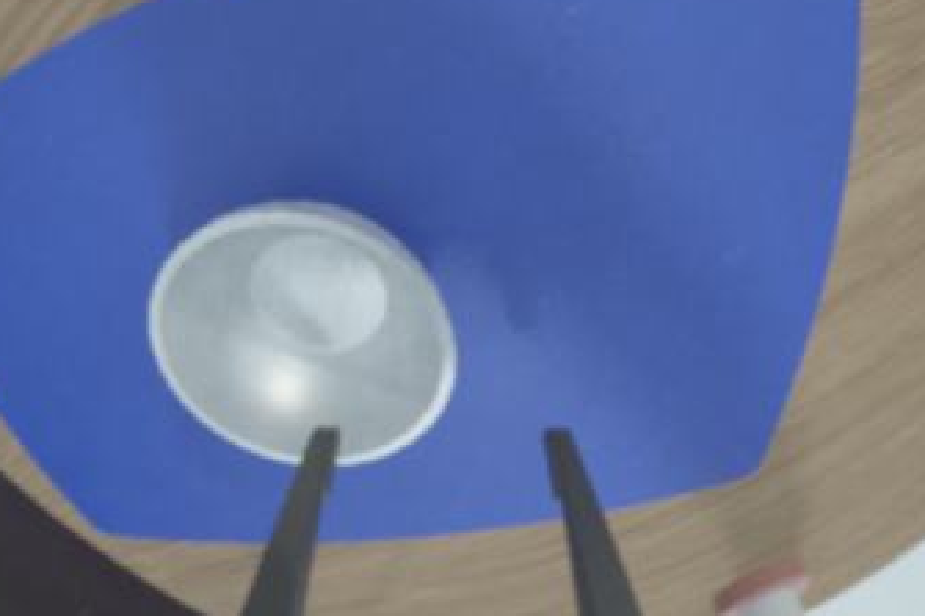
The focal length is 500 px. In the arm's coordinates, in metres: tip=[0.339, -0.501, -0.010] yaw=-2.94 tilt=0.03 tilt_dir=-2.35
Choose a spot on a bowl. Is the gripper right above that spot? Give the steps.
Bowl: at (302, 332)
Going straight down, the gripper lands at: (439, 360)
Error right in the image ≈ -0.047 m
Error up in the image ≈ 0.016 m
Image right, in the arm's axes = (cos(yaw), sin(yaw)) = (cos(-2.94), sin(-2.94)) = (-0.980, -0.200)
Image up, in the arm's axes = (-sin(yaw), cos(yaw)) = (0.200, -0.980)
Move = error right × image right + error up × image up = -0.047 × (-0.980, -0.200) + 0.016 × (0.200, -0.980) = (0.049, -0.006) m
Goal = tip + move = (0.339, -0.501) + (0.049, -0.006) = (0.388, -0.507) m
Length of the move = √(0.049² + (-0.006)²) = 0.049 m
Lined up (within 0.02 m)? 0.049 ≥ 0.02, so no
